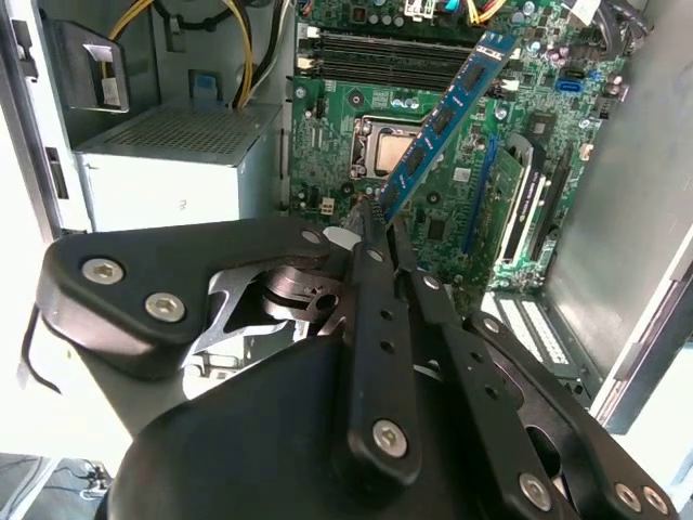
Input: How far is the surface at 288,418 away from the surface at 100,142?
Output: ~0.22 meters.
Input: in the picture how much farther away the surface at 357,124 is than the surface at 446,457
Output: ~0.26 meters.
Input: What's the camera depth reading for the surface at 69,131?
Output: ~0.21 meters.
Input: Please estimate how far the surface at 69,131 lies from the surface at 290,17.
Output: ~0.18 meters.
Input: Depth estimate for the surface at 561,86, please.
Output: ~0.32 meters.
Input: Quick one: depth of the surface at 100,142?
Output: ~0.23 meters.
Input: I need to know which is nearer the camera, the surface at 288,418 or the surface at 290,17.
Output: The surface at 288,418.
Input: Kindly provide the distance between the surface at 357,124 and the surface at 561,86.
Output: ~0.15 meters.
